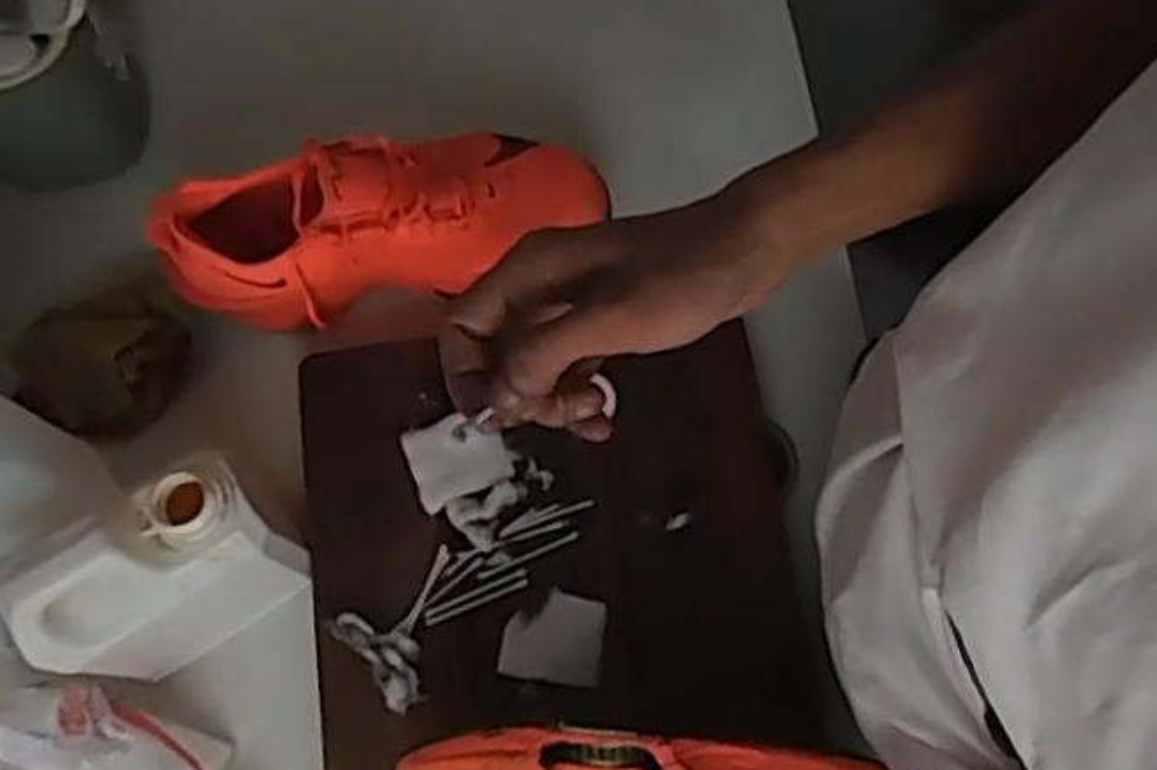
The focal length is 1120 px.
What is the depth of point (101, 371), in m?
0.709
